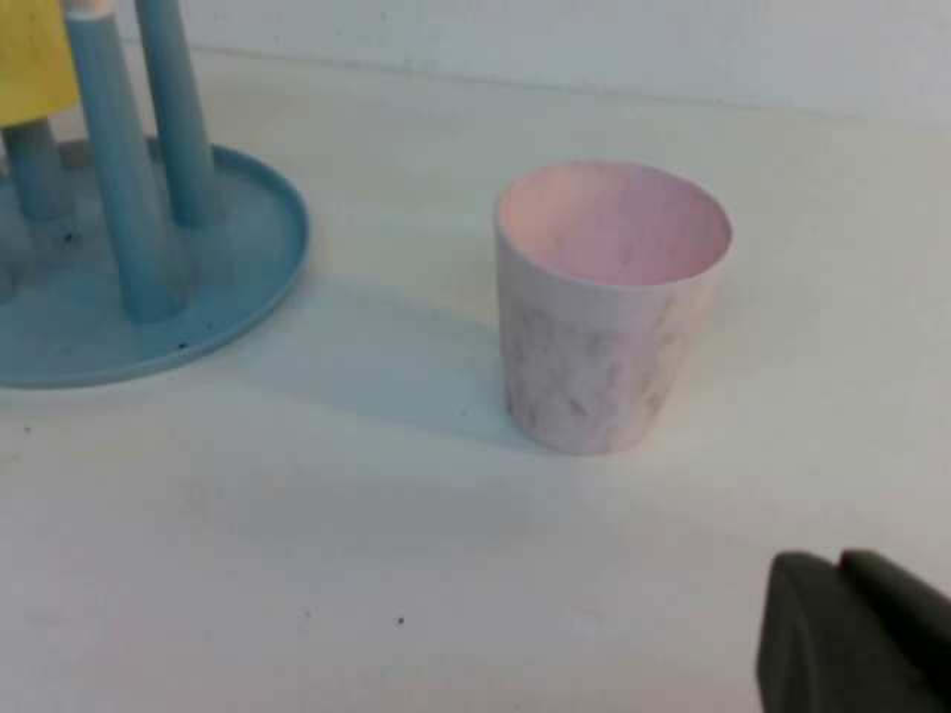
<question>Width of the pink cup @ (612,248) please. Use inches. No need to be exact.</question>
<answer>About 3in</answer>
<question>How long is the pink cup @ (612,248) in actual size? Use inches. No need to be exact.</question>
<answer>About 4in</answer>
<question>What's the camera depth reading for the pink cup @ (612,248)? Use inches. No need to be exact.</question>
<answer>About 13in</answer>
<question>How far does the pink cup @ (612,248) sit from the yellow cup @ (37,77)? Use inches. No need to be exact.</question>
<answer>About 10in</answer>
